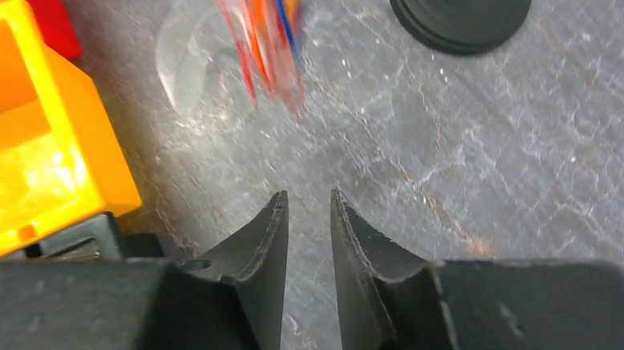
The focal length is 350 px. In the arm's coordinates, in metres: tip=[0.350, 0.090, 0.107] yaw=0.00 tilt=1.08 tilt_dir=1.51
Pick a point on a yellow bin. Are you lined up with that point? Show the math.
Yellow bin: at (52, 177)
Spot straight below the gripper: (296, 209)
Offset right in the image: about -0.166 m
Offset up in the image: about 0.021 m
Image right, in the arm's axes = (cos(yaw), sin(yaw)) = (cos(0.00), sin(0.00)) = (1.000, 0.000)
Image up, in the arm's axes = (-sin(yaw), cos(yaw)) = (0.000, 1.000)
Move = offset right * image right + offset up * image up = -0.166 * (1.000, 0.000) + 0.021 * (0.000, 1.000) = (-0.166, 0.021) m
Goal = tip + move = (0.350, 0.090) + (-0.166, 0.021) = (0.184, 0.111) m
Length of the move = sqrt((-0.166)^2 + 0.021^2) = 0.167 m
Lined up (within 0.02 m)? 0.167 >= 0.02, so no
